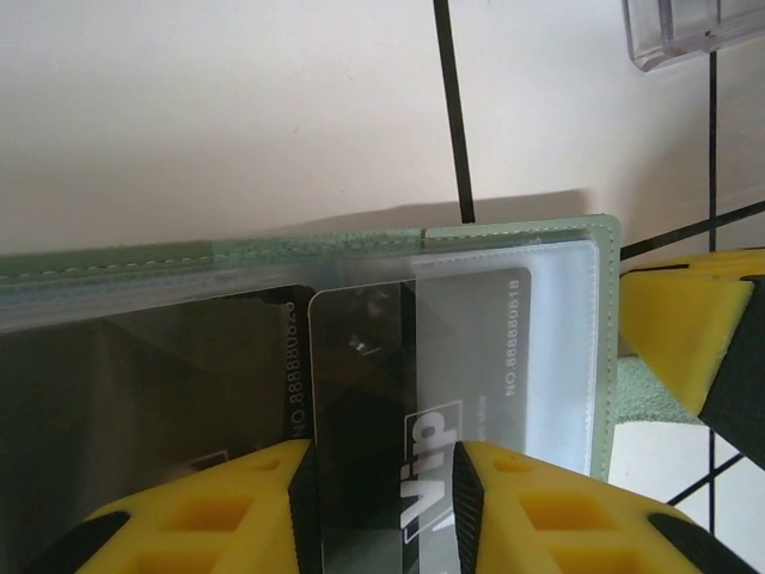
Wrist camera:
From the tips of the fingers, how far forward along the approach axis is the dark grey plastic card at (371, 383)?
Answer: 0.6 centimeters
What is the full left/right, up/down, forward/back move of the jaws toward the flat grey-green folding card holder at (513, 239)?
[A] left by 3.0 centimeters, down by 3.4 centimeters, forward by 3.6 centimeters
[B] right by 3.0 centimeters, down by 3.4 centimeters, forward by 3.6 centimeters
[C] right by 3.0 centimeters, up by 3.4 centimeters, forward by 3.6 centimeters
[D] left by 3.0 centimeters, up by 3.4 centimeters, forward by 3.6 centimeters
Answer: C
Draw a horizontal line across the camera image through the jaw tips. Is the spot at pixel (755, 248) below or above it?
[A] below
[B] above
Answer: B
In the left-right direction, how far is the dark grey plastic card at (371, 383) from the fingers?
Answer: left by 0.3 centimeters
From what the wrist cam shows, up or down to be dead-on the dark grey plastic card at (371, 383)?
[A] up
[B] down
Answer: A
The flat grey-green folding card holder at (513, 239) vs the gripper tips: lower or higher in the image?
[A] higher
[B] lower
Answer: A
